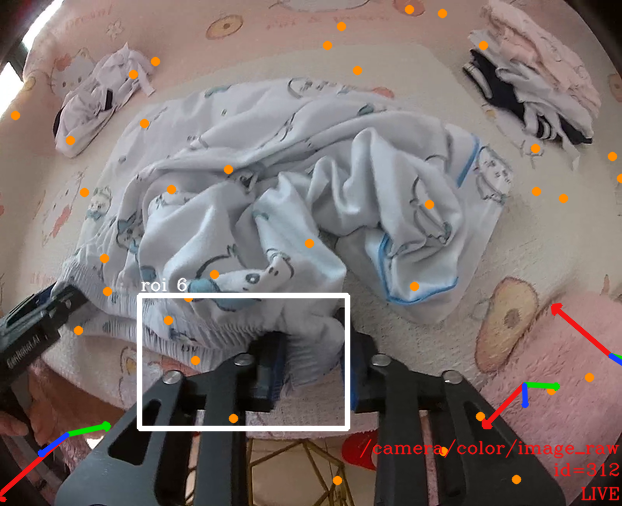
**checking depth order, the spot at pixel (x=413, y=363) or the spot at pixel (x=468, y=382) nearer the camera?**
the spot at pixel (x=468, y=382)

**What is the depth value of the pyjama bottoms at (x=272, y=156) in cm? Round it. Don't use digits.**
fourteen centimetres

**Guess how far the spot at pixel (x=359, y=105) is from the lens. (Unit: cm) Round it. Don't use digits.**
fourteen centimetres

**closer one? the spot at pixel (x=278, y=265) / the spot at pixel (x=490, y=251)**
the spot at pixel (x=278, y=265)

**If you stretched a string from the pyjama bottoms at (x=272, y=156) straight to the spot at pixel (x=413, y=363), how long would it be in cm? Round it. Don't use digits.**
sixteen centimetres

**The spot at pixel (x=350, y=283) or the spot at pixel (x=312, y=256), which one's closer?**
the spot at pixel (x=312, y=256)

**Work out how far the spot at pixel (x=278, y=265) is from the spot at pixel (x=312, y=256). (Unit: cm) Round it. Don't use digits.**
two centimetres

